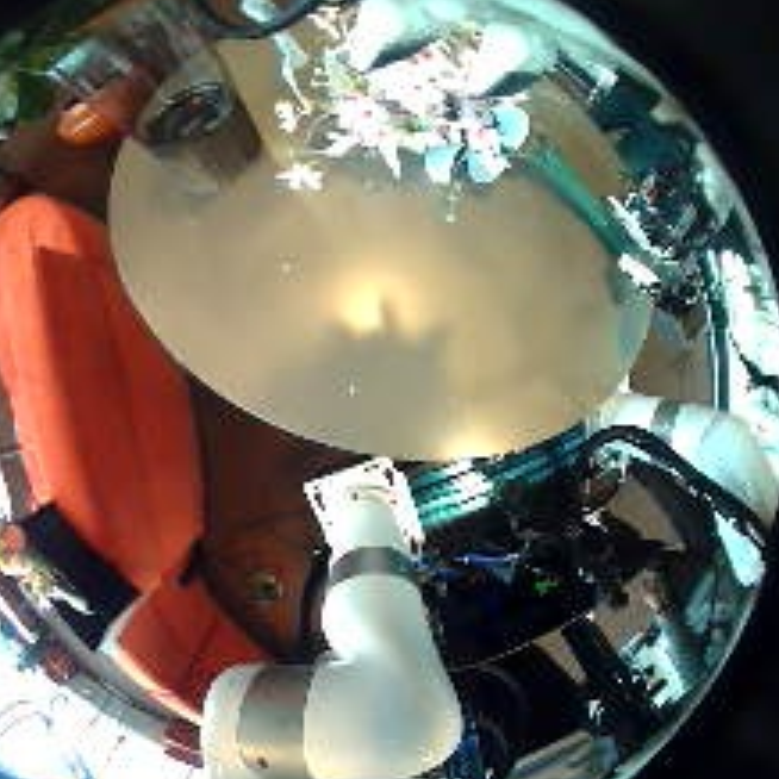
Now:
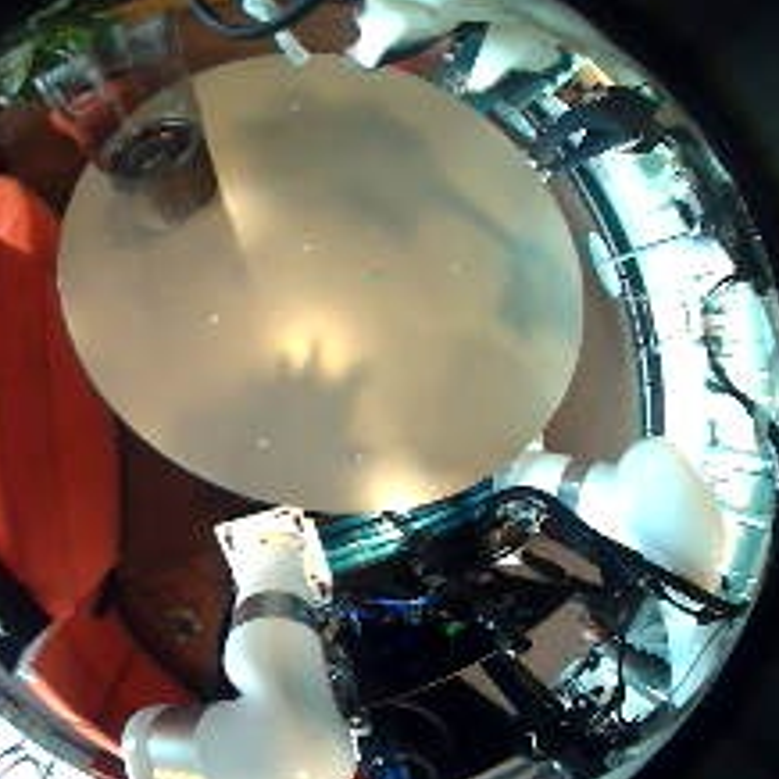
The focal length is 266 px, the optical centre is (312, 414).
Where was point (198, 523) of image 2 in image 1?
[275, 490]
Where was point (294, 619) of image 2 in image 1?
[395, 575]
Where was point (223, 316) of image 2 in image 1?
[293, 264]
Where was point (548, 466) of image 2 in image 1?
[639, 407]
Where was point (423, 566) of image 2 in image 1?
[518, 519]
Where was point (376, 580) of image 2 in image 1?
[465, 537]
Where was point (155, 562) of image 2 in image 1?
[237, 530]
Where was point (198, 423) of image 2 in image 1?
[281, 377]
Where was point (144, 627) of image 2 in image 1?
[227, 593]
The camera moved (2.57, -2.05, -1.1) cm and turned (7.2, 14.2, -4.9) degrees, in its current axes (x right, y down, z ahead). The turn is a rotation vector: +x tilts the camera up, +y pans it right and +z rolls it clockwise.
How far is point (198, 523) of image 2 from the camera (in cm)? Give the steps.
Same point in image 1: (275, 490)
Lens distortion: too large to triangulate
Depth by eye ≈ 98.9 cm
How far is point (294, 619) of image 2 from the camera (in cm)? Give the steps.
Same point in image 1: (395, 575)
Lens distortion: too large to triangulate
Depth by eye ≈ 21.2 cm
